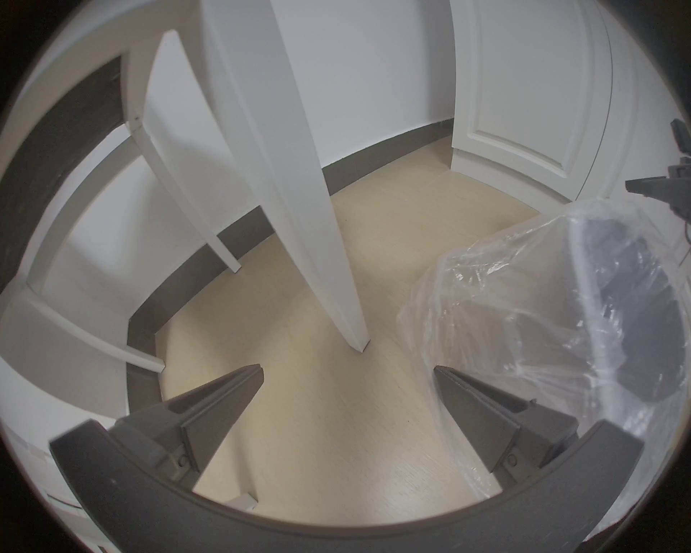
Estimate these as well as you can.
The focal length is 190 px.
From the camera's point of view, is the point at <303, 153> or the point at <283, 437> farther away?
the point at <283, 437>
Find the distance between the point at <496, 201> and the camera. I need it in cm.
42.4 cm
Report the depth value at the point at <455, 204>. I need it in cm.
44.0 cm
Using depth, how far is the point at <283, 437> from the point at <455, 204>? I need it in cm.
62.9 cm
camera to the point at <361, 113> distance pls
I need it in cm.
44.4 cm
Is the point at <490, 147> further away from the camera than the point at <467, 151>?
nope
